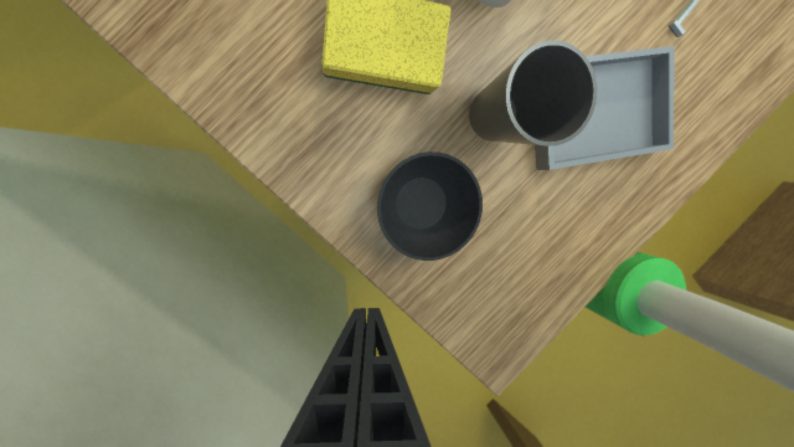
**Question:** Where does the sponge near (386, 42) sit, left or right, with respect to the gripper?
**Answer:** right

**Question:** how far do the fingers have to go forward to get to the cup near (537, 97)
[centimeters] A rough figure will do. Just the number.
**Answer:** 19

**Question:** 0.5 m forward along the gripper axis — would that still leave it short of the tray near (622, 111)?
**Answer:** No

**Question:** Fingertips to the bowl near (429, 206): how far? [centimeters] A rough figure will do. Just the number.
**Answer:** 19

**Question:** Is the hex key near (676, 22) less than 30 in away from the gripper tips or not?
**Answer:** Yes

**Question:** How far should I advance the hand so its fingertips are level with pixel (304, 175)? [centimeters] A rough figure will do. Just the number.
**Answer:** 18

